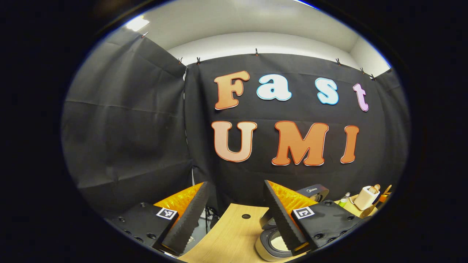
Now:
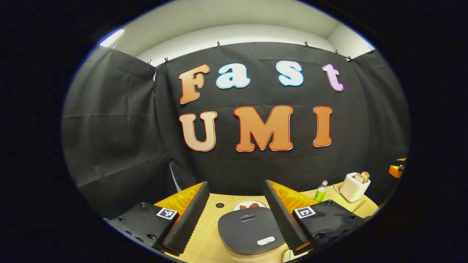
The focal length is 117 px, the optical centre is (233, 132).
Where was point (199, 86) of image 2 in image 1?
[238, 93]
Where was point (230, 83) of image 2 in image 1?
[272, 95]
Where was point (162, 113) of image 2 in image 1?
[191, 117]
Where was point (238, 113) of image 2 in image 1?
[279, 127]
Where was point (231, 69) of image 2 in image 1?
[272, 80]
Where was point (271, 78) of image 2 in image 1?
[311, 95]
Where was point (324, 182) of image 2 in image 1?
[347, 193]
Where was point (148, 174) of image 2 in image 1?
[170, 180]
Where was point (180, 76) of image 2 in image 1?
[215, 80]
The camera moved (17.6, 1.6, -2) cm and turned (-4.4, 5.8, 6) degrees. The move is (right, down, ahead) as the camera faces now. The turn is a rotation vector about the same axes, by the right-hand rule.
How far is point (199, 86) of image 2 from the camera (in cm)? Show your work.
Same point in image 1: (238, 93)
Lens distortion: too large to triangulate
Depth ≈ 79.9 cm
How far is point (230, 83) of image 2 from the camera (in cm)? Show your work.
Same point in image 1: (272, 95)
Lens distortion: too large to triangulate
Depth ≈ 74.8 cm
